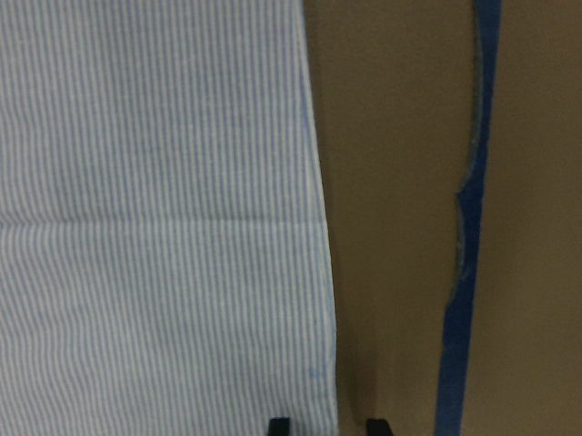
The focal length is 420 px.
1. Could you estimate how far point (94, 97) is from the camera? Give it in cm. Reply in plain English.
The camera is separated from point (94, 97) by 13.8cm.
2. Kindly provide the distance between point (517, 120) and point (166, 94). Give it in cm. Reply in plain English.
The estimated distance from point (166, 94) to point (517, 120) is 11.4cm.
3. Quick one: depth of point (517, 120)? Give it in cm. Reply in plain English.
Point (517, 120) has a depth from the camera of 13.7cm.
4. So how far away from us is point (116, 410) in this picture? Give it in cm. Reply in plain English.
The picture puts point (116, 410) at a depth of 15.7cm.
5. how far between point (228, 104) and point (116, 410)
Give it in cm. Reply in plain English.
In the real scene, point (228, 104) and point (116, 410) are separated by 12.0cm, point to point.
